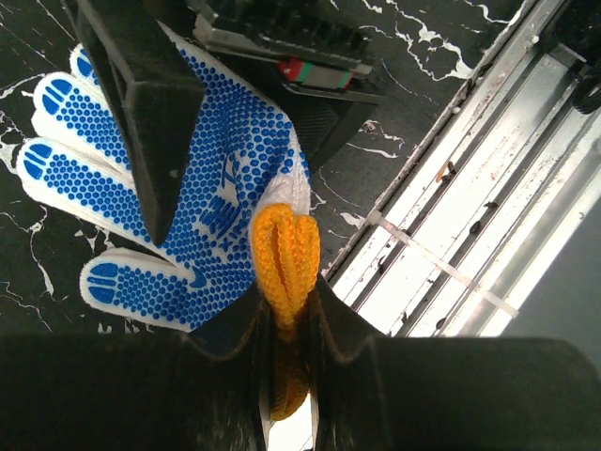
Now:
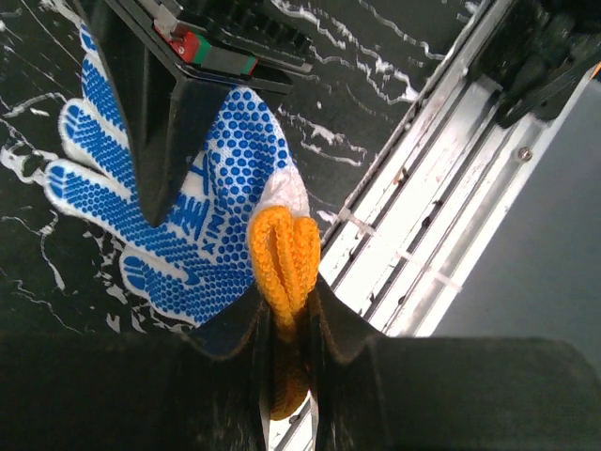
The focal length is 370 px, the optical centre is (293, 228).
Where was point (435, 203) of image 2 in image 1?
[488, 205]
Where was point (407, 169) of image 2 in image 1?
[453, 163]
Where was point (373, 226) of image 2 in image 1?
[408, 233]
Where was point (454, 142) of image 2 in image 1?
[516, 130]
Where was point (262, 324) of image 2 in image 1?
on the gripper
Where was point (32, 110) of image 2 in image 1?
[23, 93]
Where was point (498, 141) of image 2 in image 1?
[574, 129]
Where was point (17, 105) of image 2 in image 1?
[7, 88]
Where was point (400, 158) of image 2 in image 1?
[446, 149]
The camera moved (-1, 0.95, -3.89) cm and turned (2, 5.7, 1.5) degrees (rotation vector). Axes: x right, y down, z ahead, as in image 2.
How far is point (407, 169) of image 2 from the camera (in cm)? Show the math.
Same point in image 1: (453, 163)
Lens distortion: small
Corrected for the turn = (453, 163) rotated by (-2, -5.7, -1.5) degrees = (409, 175)
Disparity in y = 175 − 169 = 6 px, too small to triangulate
Estimated depth ≈ 25.5 cm
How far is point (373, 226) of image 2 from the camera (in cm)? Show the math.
Same point in image 1: (408, 233)
Lens distortion: small
Corrected for the turn = (408, 233) rotated by (-2, -5.7, -1.5) degrees = (369, 243)
Disparity in y = 243 − 226 = 17 px
Pixels from centre = 243 − 228 = 15 px
Depth = (focal length × move down − pixels from centre × move ahead) / disparity = (370 × 0.95 − 15 × (-3.89)) / 17 = (351.5 − (-58.35)) / 17 = 409.85 / 17 = 24.1 cm
